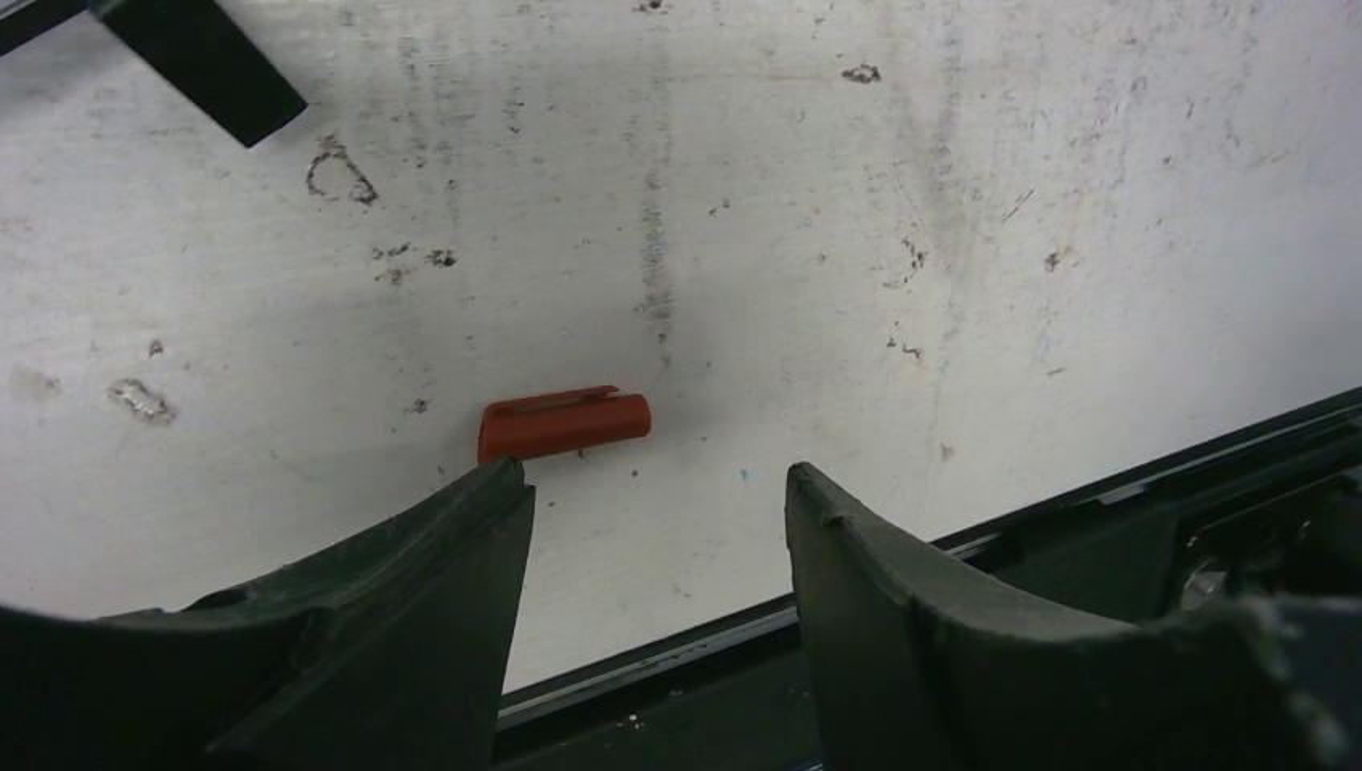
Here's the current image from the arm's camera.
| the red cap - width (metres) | 0.014 |
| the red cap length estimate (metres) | 0.041 |
